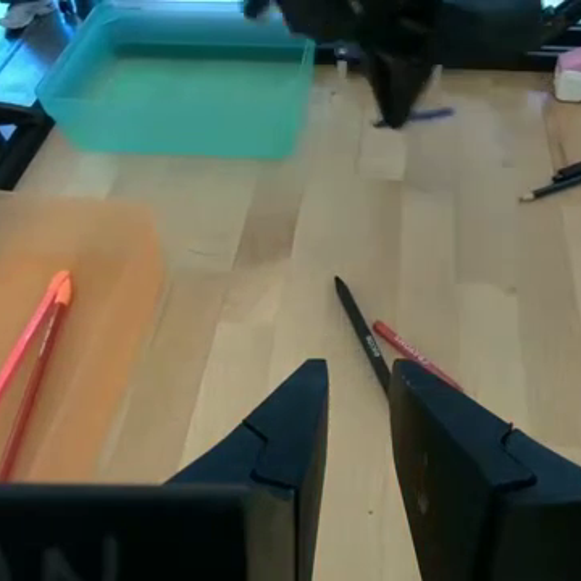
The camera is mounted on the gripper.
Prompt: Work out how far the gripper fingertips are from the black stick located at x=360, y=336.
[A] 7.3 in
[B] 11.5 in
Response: [B] 11.5 in

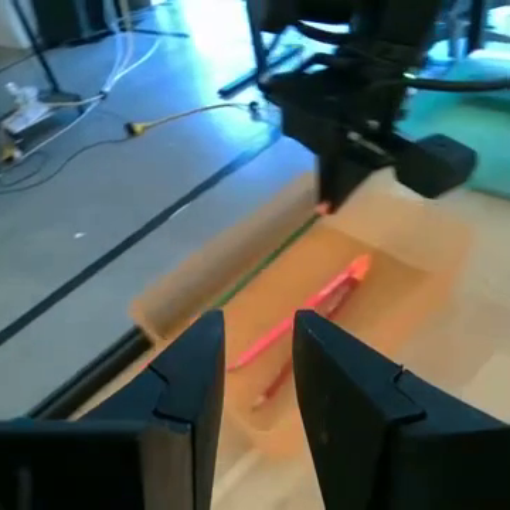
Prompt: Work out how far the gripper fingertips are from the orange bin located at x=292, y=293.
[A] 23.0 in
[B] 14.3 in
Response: [B] 14.3 in

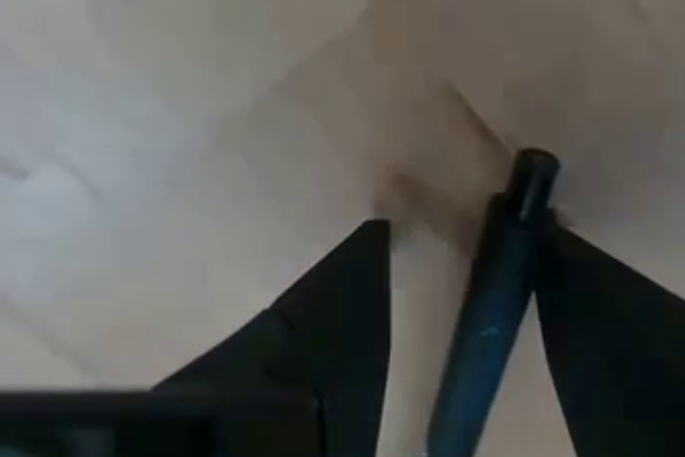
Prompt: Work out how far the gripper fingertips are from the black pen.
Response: 0.5 in

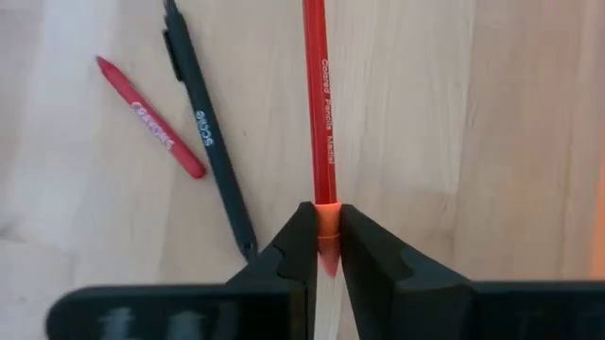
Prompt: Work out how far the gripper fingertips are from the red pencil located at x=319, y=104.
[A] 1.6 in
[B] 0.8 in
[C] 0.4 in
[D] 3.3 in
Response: [A] 1.6 in

